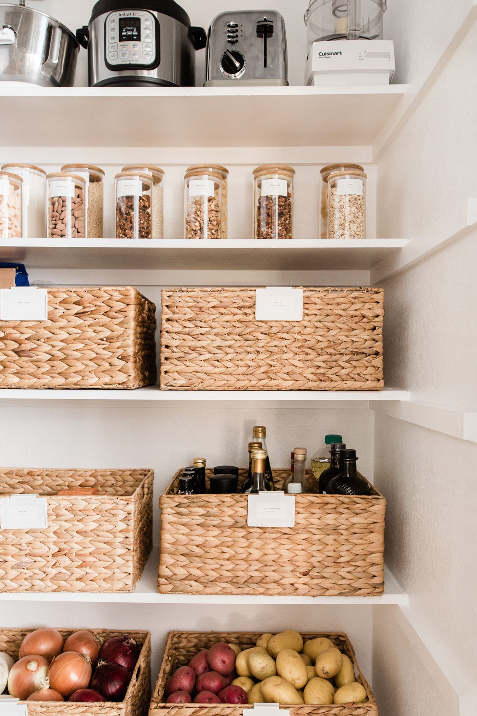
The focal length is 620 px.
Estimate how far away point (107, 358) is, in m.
1.349
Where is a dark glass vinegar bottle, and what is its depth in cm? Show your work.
Position in the image: (332, 467)
Opposite edges: (320, 494), (339, 442)
Size in pixels = sqrt((339 - 320)^2 + (494 - 442)^2) = 55 px
Actual size: about 12.7 cm
Distance from the camera = focal length * actual size / size in pixels = 620 * 12.7 / 55 = 143.2 cm
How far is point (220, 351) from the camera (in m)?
1.348
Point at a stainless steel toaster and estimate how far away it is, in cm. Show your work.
Position in the image: (247, 49)
Opposite edges: (205, 61), (286, 38)
Size in pixels = sqrt((286 - 205)^2 + (61 - 38)^2) = 84 px
Actual size: about 18.8 cm
Distance from the camera = focal length * actual size / size in pixels = 620 * 18.8 / 84 = 138.8 cm
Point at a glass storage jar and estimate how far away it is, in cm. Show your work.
Position in the image: (273, 201)
Opposite edges: (272, 238), (274, 164)
Size in pixels = sqrt((274 - 272)^2 + (238 - 164)^2) = 74 px
Actual size: about 16.7 cm
Distance from the camera = focal length * actual size / size in pixels = 620 * 16.7 / 74 = 139.9 cm
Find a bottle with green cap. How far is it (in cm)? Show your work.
Position in the image: (322, 458)
Opposite edges: (312, 490), (332, 434)
Size in pixels = sqrt((332 - 312)^2 + (490 - 434)^2) = 59 px
Actual size: about 14.8 cm
Distance from the camera = focal length * actual size / size in pixels = 620 * 14.8 / 59 = 155.5 cm
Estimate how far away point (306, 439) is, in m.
1.648
